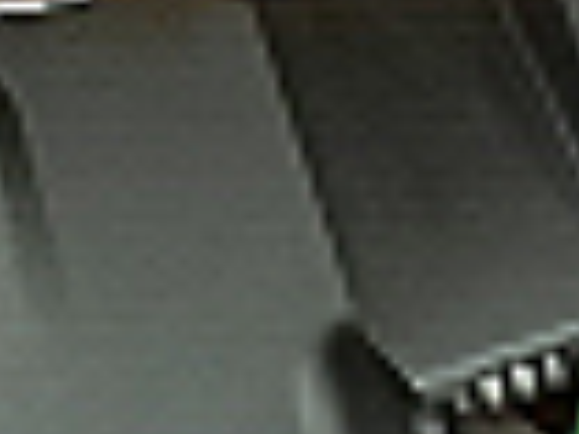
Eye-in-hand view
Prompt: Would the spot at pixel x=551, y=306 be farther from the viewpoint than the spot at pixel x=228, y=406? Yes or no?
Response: yes

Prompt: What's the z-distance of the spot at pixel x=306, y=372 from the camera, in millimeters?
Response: around 475 mm

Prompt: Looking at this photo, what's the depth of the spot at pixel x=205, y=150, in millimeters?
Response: around 499 mm

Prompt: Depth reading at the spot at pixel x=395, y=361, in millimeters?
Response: around 502 mm

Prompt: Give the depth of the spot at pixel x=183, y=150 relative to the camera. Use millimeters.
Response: around 496 mm

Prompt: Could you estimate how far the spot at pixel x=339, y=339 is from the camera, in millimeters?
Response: around 482 mm

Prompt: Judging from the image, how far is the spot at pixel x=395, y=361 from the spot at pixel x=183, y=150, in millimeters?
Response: around 146 mm

